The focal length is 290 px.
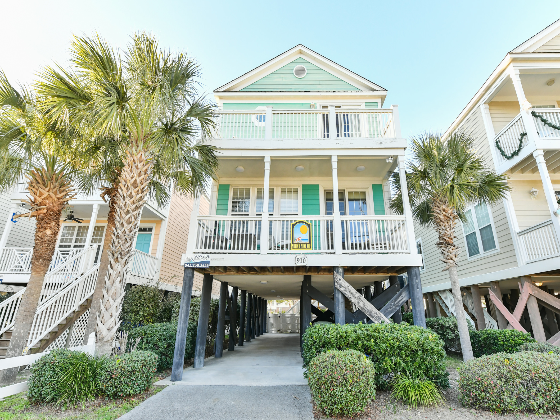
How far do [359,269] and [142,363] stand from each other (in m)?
5.11

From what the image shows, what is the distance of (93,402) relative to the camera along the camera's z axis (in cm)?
487

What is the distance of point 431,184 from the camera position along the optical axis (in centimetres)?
765

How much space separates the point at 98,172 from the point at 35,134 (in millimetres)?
1628

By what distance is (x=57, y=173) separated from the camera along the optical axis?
23.3ft

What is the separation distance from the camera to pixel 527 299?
793 centimetres

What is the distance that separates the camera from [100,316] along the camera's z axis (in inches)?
218

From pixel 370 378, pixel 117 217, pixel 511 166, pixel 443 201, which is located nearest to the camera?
pixel 370 378

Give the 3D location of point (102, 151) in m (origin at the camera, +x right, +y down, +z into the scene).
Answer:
(-4.38, -1.44, 7.30)

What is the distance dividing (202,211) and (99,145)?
1272cm

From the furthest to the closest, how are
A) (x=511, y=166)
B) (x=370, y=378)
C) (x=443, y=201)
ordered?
1. (x=511, y=166)
2. (x=443, y=201)
3. (x=370, y=378)

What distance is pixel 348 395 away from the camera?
408cm

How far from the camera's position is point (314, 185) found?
31.4 feet

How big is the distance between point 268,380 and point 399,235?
450cm

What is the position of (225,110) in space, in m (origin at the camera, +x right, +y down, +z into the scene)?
(-1.60, -2.96, 8.61)

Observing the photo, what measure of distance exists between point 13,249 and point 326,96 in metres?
12.5

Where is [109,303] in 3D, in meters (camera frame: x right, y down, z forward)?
(-3.18, 1.76, 5.50)

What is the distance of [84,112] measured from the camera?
5.95 metres

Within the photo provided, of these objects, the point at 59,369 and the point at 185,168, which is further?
the point at 185,168

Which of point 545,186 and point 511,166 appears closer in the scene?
point 545,186

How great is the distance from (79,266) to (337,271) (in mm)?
8692

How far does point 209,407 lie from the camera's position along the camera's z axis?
479 cm

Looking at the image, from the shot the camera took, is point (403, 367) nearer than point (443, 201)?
Yes
